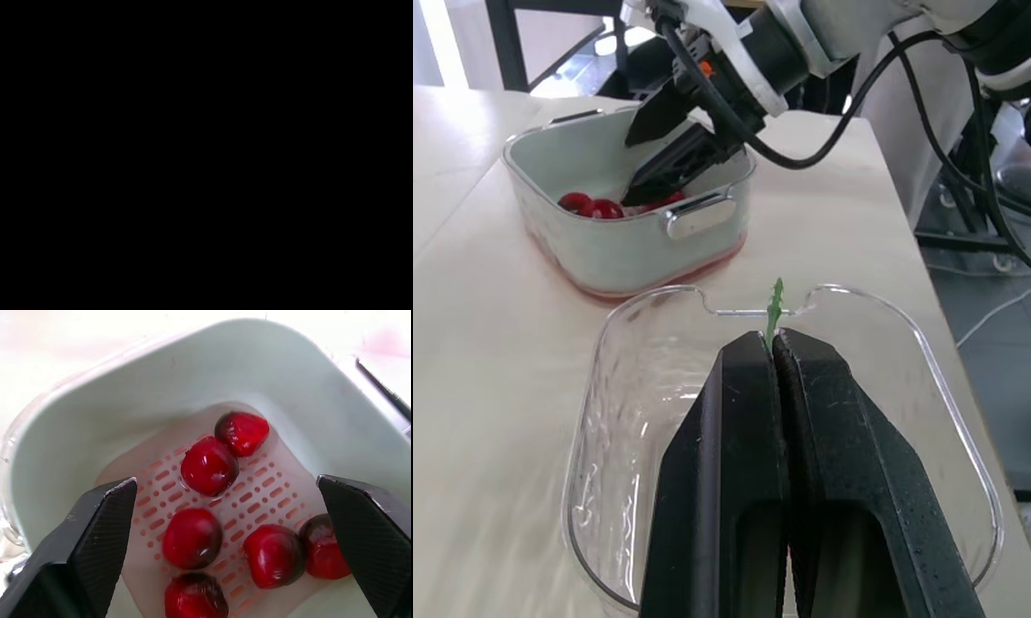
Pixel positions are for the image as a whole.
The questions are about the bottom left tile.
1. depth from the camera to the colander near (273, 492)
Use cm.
That's 15.3 centimetres.
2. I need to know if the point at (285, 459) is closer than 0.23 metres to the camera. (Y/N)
Y
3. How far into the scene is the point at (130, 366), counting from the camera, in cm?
10.6 centimetres from the camera.
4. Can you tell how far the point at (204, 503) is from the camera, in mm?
Somewhere near 149 millimetres.
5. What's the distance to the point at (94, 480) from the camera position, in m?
About 0.143 metres from the camera.
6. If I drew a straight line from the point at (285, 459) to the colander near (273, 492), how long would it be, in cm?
~2.2 centimetres
